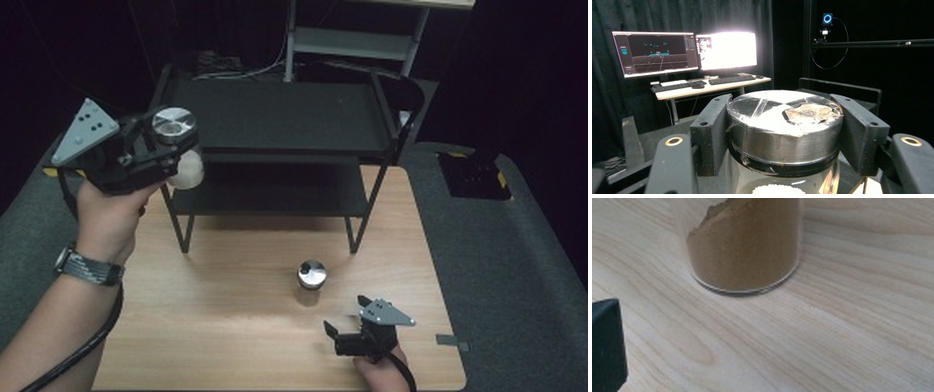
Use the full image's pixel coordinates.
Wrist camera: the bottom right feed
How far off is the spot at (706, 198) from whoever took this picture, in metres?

It's 0.184 m away.

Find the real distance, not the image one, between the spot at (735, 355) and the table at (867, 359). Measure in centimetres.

Somewhere around 7.4 cm.

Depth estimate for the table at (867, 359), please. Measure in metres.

The depth is 0.193 m.

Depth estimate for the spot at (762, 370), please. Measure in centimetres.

About 19.2 cm.

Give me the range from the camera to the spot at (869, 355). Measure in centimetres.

Close to 19.4 cm.

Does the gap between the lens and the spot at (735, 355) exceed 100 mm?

Yes.

